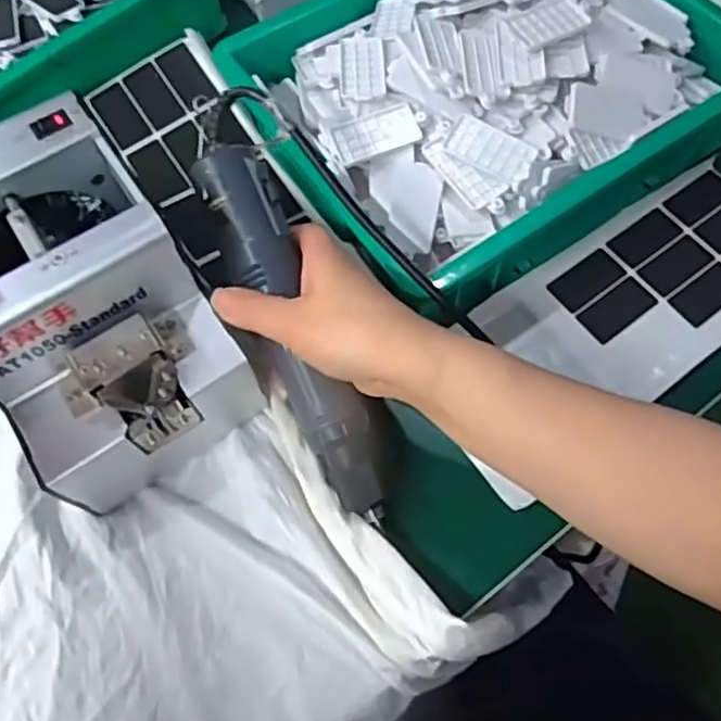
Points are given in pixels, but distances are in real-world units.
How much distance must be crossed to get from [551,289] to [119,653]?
0.360 metres

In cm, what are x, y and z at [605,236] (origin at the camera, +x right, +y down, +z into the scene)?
(18.5, -9.4, 48.5)

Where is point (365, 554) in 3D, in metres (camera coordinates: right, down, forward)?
(0.003, 0.112, 0.393)

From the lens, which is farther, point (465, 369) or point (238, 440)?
point (238, 440)

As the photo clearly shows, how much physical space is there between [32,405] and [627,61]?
1.457 feet

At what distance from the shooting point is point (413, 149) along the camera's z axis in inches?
17.53

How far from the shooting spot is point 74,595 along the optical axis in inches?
15.95

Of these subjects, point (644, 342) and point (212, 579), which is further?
point (644, 342)

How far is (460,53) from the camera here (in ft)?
1.467

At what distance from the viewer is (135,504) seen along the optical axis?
16.91 inches

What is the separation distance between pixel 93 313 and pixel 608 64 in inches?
14.61

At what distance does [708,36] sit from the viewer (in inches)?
18.53

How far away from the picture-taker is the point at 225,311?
38.8 centimetres

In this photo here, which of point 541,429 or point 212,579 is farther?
point 212,579

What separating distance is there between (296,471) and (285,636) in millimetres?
94

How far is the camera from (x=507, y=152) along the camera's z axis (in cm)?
43.3

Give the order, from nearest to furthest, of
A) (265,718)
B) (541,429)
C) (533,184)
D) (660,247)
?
(541,429), (265,718), (533,184), (660,247)

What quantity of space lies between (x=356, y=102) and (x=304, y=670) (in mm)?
359

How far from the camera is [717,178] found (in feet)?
1.635

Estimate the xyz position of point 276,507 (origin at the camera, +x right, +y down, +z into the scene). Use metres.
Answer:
(-0.050, 0.088, 0.409)

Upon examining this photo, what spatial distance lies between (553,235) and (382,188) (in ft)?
0.439

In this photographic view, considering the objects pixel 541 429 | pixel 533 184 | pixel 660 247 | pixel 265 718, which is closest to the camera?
pixel 541 429

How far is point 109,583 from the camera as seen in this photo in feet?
1.350
